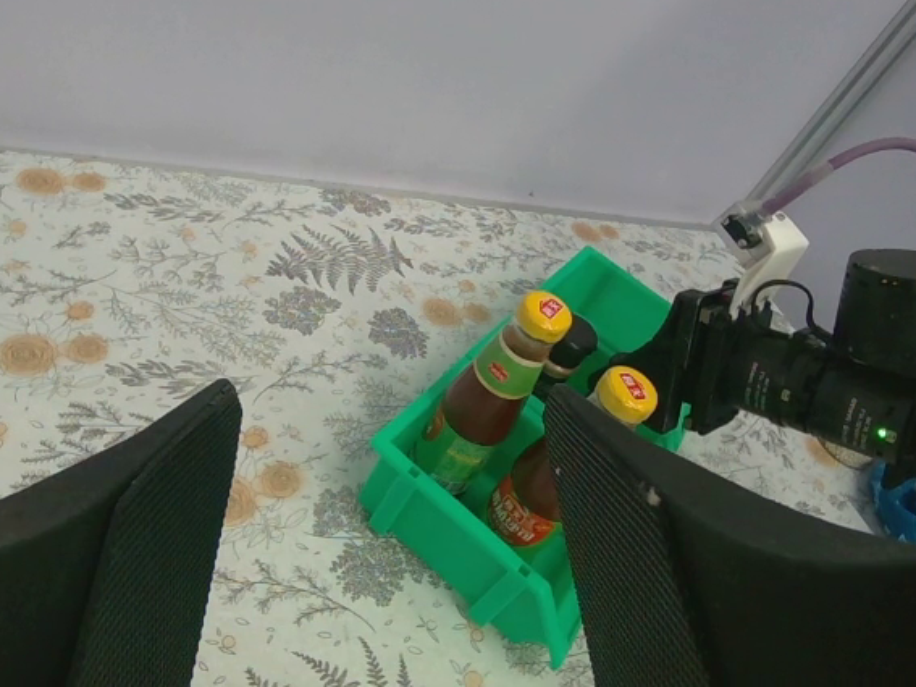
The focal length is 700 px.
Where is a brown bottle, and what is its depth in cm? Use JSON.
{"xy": [493, 387], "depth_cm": 44.0}
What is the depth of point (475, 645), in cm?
45.7
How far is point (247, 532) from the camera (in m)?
0.460
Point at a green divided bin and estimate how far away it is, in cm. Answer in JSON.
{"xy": [517, 594], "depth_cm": 42.5}
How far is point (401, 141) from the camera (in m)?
0.771
